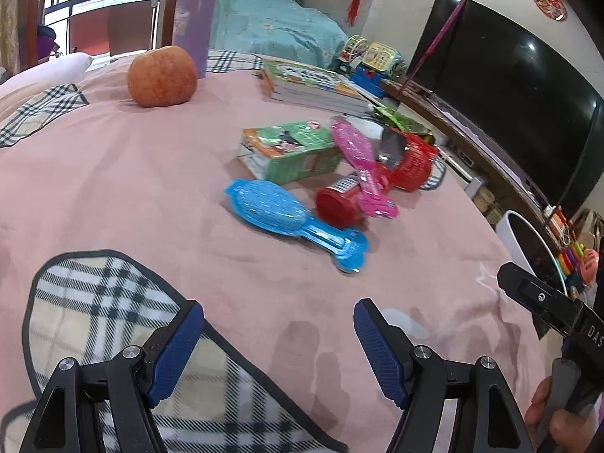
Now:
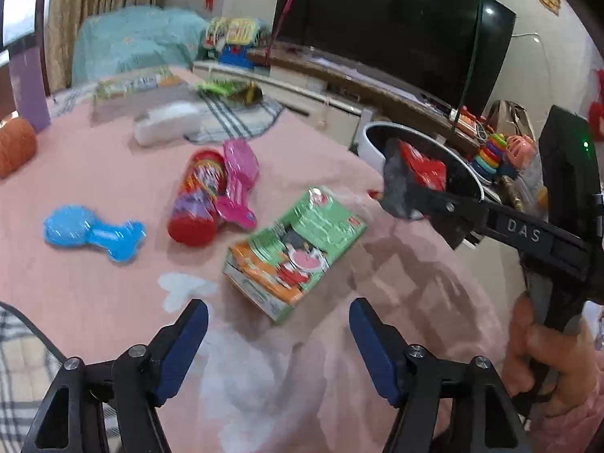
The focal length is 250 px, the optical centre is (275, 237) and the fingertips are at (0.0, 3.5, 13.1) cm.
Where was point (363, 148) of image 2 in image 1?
[504, 233]
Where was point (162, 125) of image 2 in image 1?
[368, 139]
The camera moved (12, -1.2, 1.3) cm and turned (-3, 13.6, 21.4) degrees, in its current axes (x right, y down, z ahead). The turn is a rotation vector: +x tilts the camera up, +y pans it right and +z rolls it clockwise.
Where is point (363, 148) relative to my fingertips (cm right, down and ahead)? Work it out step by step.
Same point in image 1: (504, 233)
Lens distortion: too large to triangulate
Depth by eye ≈ 28.8 cm
Right of the camera ≈ 11.1 cm
Down from the camera ≈ -11.3 cm
Offset = (right, down, depth) - fingertips = (11.1, -11.3, 28.8) - (0.0, 3.5, 13.1) = (11.1, -14.8, 15.7) cm
If I closed now, would that point be between the fingertips? no
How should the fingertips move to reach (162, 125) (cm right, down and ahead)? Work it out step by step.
Same point in image 1: (368, 139)
Lens distortion: too large to triangulate
Depth by eye ≈ 24.3 cm
Right of the camera ≈ -12.9 cm
Down from the camera ≈ -12.7 cm
Offset = (right, down, depth) - fingertips = (-12.9, -12.7, 24.3) - (0.0, 3.5, 13.1) = (-12.9, -16.2, 11.2) cm
If I closed now, would that point be between the fingertips? no
